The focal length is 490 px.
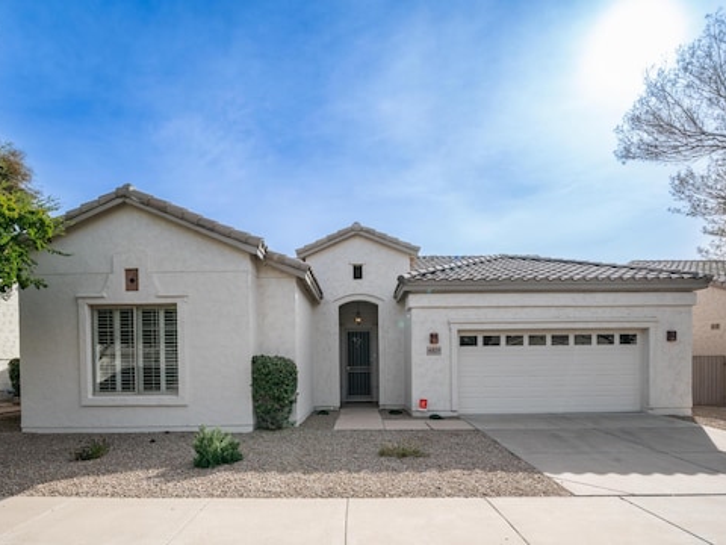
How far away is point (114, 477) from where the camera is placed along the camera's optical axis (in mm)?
7230

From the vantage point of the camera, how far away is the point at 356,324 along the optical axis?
15.9 metres

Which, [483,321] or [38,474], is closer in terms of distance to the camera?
[38,474]

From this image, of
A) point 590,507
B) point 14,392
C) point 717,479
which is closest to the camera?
point 590,507

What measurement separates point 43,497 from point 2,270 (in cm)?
371

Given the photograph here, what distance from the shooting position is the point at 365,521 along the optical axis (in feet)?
17.8

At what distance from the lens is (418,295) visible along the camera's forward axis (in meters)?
12.7

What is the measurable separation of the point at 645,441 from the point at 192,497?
8.23m

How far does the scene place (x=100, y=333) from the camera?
424 inches

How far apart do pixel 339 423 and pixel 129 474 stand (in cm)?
542

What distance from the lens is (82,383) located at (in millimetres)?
10551

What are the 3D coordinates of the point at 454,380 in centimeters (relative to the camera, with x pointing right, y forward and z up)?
(234, 1250, -276)

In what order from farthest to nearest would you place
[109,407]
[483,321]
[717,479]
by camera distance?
[483,321] > [109,407] > [717,479]

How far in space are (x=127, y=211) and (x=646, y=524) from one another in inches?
417

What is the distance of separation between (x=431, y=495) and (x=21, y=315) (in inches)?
373

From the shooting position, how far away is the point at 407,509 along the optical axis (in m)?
5.75

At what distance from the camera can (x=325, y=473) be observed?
23.8ft

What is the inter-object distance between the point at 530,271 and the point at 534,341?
186 centimetres

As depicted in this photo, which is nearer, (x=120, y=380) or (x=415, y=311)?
(x=120, y=380)

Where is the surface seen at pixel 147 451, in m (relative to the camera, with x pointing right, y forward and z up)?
(-3.77, 8.76, -3.14)

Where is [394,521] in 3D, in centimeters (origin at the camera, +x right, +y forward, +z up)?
(34, 539, -273)

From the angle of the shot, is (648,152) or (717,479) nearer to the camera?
(717,479)

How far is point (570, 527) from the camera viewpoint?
16.9 ft
